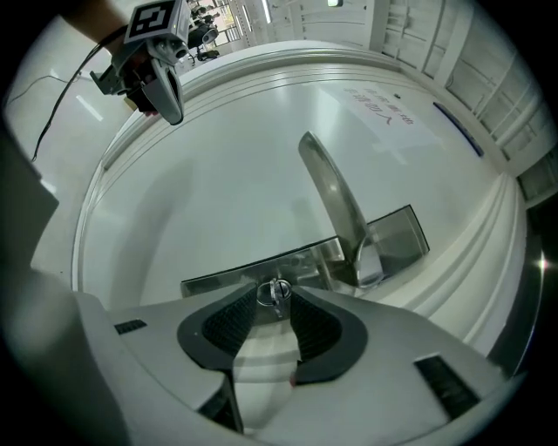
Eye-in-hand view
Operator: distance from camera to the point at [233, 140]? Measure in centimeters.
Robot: ~22.4 cm
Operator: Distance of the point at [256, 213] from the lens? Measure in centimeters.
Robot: ~16.8 cm
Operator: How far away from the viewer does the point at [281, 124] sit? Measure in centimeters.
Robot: ~22.0 cm
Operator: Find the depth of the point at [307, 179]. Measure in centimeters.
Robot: ~17.3 cm
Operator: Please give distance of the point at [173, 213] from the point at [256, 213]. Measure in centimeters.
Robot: ~15.5 cm
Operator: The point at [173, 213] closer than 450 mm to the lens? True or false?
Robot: True
